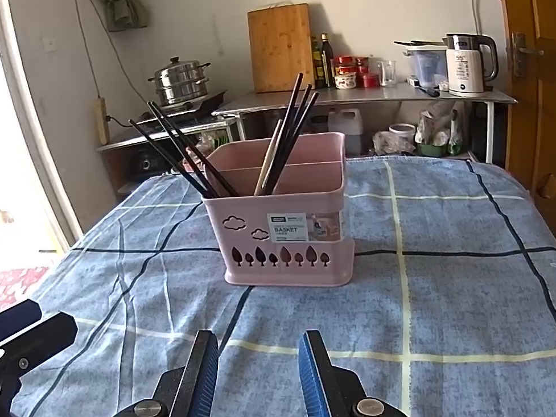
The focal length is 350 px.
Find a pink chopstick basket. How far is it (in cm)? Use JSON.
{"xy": [287, 238], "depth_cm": 35.9}
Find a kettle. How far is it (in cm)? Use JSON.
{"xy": [468, 78], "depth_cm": 97.4}
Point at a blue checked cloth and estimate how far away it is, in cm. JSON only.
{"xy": [490, 333], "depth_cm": 26.1}
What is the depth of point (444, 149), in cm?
140.6
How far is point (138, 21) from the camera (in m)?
1.555
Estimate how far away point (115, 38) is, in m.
1.543
